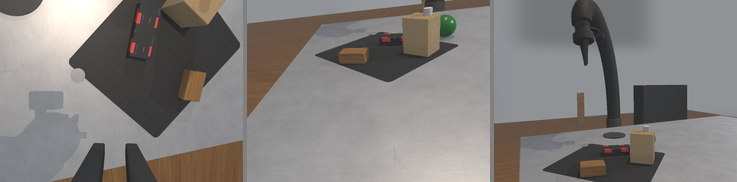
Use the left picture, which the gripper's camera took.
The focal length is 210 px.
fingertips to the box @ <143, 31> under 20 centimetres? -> no
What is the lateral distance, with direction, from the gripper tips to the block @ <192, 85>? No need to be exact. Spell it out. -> right fifteen centimetres
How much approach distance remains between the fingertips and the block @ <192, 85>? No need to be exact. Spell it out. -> thirty-one centimetres
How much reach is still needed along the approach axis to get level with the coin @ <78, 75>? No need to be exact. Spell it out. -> twenty-eight centimetres
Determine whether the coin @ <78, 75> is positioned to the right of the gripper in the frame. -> no
